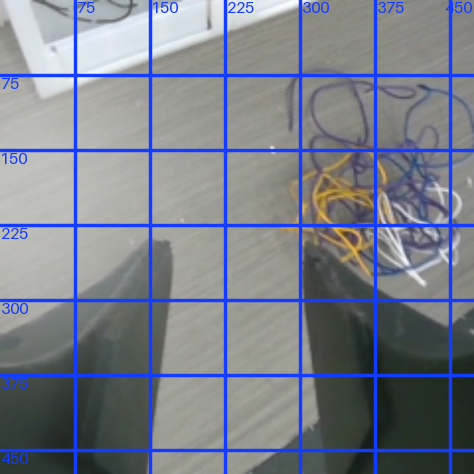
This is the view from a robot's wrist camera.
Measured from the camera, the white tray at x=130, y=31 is 10in away.
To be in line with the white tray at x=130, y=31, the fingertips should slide 2in left.
